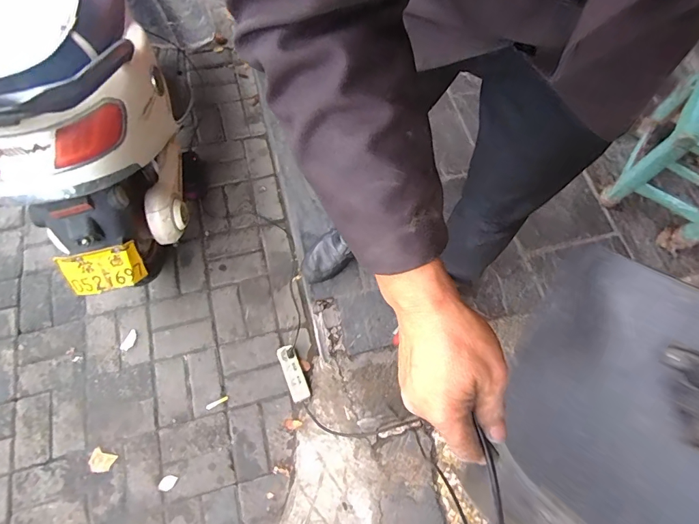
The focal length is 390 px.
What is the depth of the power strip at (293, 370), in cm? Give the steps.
Edges: (284, 346), (303, 401)
True size: about 18.0 cm
Size in pixels = sqrt((303 - 284)^2 + (401 - 346)^2) = 58 px
Distance = focal length * true size / size in pixels = 390 * 18.0 / 58 = 121.0 cm
